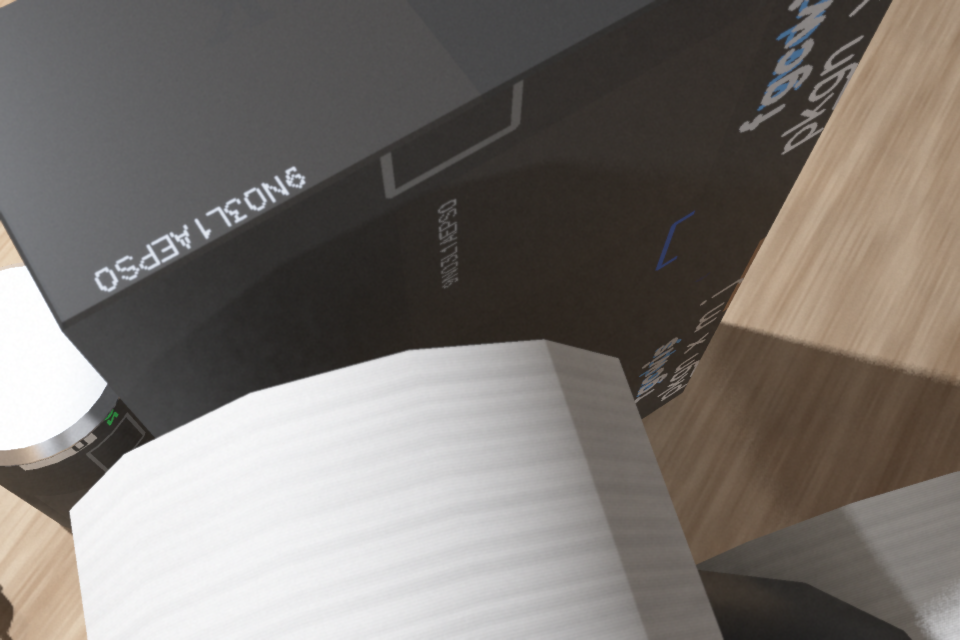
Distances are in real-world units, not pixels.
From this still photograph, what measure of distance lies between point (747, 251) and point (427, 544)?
221 millimetres

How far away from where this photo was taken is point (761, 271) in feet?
1.62

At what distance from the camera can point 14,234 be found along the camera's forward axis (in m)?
0.16

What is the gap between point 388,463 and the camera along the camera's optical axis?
0.486 ft

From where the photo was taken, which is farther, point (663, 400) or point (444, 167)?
point (663, 400)

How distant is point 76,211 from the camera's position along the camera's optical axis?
159mm

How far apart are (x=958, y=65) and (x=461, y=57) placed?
1.487 feet

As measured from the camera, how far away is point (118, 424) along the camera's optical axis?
36.1 cm

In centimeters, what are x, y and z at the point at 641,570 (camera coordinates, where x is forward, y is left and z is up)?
(15.6, -2.4, -3.7)

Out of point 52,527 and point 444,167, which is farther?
point 52,527

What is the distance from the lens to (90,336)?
0.16 m

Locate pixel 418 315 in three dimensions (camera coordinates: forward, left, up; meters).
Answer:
(0.223, 0.013, 0.001)

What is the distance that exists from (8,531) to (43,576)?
0.083 ft

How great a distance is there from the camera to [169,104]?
0.547 ft

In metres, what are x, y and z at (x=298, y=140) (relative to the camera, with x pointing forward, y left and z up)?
(0.164, 0.028, 0.028)

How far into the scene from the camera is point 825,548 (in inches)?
8.75

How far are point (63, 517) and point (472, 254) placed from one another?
10.53 inches

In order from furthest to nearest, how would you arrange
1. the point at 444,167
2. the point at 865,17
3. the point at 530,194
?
the point at 865,17 > the point at 530,194 > the point at 444,167

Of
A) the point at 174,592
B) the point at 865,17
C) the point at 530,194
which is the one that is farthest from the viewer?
the point at 865,17

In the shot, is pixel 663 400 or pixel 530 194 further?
pixel 663 400

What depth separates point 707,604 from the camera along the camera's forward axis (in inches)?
6.60

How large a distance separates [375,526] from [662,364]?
267 millimetres

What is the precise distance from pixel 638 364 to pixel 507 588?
0.784 feet
